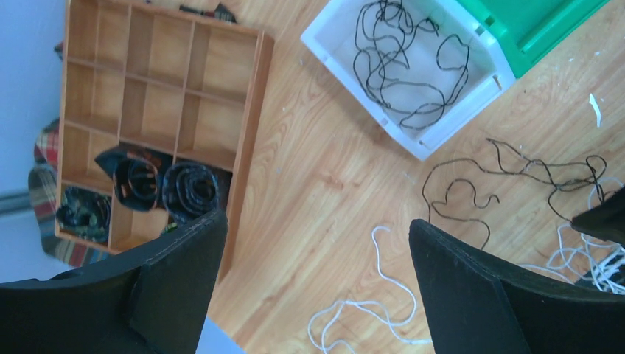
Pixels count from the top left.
> Tell me how far into the scene the spot at pixel x=595, y=105 sits, measured from the camera. Reply in plain English.
By my estimate, the spot at pixel x=595, y=105 is 0.317 m from the camera.
> Pick the nearer of the spot at pixel x=495, y=57 and the spot at pixel x=325, y=175. Reply in plain English.
Comparing the spot at pixel x=495, y=57 and the spot at pixel x=325, y=175, the smaller distance from the camera belongs to the spot at pixel x=495, y=57.
> what is distance of the spot at pixel x=329, y=289 to the camera
Reply in plain English.
Relative to the camera, the spot at pixel x=329, y=289 sits at a depth of 0.448 m.
> What's the distance to the spot at pixel x=306, y=232 from the camera position? Reply in plain English.
The depth of the spot at pixel x=306, y=232 is 0.445 m.
> Does the spot at pixel x=336, y=237 sit beyond the 0.32 m mark from the camera?
yes
> How far from the camera would you say the spot at pixel x=337, y=341 is? Reply in plain English.
The depth of the spot at pixel x=337, y=341 is 0.457 m.
